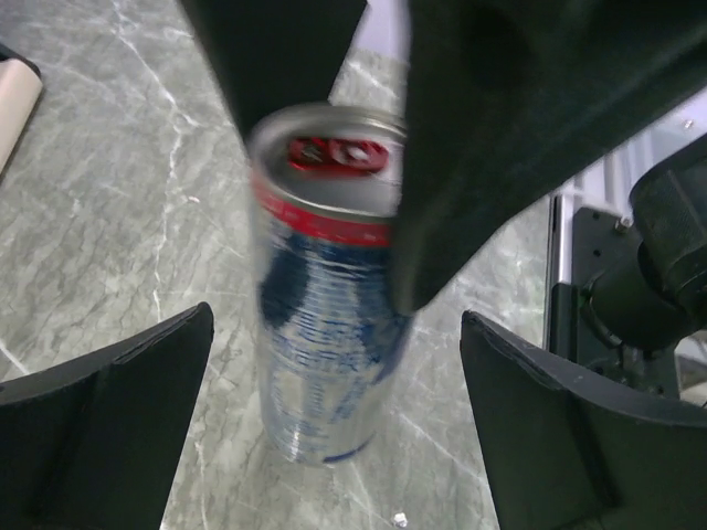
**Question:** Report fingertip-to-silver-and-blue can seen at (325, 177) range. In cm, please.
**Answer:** around 6.4 cm

